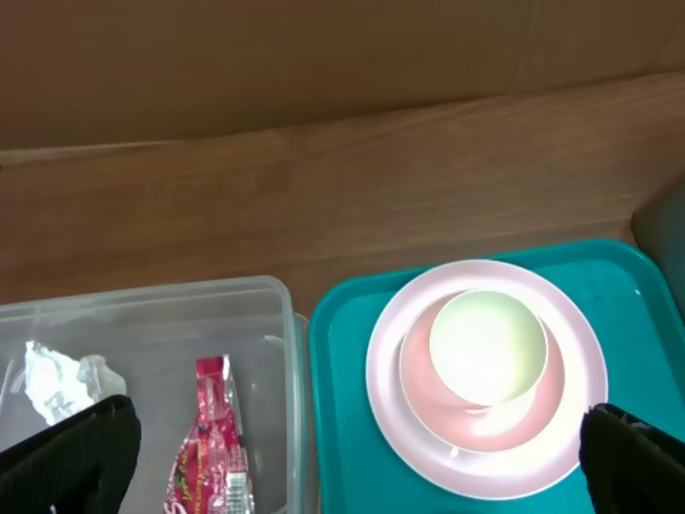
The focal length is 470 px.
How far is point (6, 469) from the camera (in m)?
0.06
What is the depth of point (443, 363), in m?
0.30
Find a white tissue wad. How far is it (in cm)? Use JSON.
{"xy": [67, 384], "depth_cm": 36.2}
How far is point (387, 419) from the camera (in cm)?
36.3
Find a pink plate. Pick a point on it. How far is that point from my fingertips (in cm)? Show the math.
Where the fingertips would meet: pixel (357, 422), depth ≈ 9.5 cm
Pink plate: pixel (498, 476), depth ≈ 34.3 cm
Ahead = object depth - fingertip depth = 34.3 - 9.5 = 24.8 cm
Right of the fingertips ≈ 10.2 cm
Down from the fingertips ≈ 12.8 cm
Total distance = sqrt(ahead^2 + right^2 + down^2) = sqrt(24.8^2 + 10.2^2 + 12.8^2) = 29.7 cm
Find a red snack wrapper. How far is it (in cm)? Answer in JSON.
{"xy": [210, 487], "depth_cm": 35.7}
